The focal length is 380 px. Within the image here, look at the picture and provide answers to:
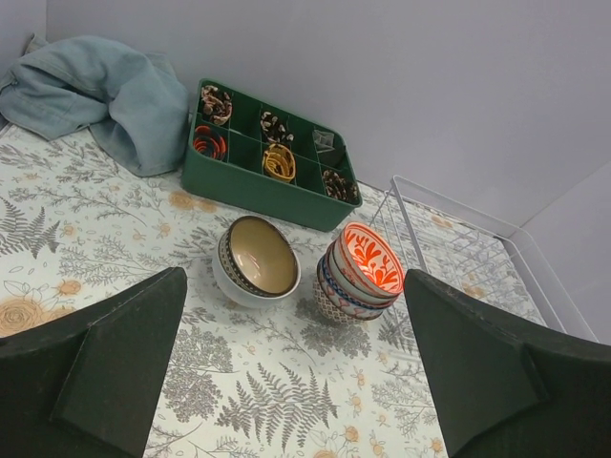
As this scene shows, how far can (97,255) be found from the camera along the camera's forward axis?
1.475 ft

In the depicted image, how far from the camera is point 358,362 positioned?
534 millimetres

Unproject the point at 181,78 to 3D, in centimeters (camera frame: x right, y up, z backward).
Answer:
(-22.2, 29.4, -71.1)

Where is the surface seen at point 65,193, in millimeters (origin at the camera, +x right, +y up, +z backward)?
(-304, 51, -484)

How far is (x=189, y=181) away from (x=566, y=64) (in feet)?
2.448

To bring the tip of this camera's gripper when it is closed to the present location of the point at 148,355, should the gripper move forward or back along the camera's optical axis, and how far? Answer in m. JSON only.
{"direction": "back", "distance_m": 0.036}

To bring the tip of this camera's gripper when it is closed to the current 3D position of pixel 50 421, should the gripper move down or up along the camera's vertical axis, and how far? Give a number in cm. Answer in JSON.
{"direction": "down", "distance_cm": 1.8}

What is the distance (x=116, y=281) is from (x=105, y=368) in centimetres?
39.0

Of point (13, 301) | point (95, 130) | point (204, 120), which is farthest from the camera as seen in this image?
point (204, 120)

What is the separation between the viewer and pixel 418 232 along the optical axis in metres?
0.855

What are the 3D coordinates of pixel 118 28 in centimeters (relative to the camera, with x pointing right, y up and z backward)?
(-31.1, 35.4, -64.1)

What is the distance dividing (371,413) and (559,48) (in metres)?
0.735

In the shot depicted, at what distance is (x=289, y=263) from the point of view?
51.0 cm

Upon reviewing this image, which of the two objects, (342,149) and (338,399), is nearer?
(338,399)

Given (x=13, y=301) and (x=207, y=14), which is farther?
(x=207, y=14)

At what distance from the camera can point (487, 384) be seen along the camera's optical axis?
86 mm

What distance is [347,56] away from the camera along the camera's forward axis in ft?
2.274

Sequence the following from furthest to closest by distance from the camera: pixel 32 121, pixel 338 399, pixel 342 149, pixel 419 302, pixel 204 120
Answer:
pixel 342 149
pixel 204 120
pixel 32 121
pixel 338 399
pixel 419 302

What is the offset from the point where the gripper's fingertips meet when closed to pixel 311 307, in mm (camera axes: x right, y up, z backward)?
(22, -94, -409)

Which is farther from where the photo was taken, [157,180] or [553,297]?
[553,297]

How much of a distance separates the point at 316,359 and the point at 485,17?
646 millimetres

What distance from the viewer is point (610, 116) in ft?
2.641

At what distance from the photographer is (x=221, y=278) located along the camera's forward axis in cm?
44.9

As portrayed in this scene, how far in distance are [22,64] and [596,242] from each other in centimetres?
114.8

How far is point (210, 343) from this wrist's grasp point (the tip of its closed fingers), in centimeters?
33.5

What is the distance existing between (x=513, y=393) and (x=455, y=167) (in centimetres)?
90.3

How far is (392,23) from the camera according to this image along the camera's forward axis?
65.4 centimetres
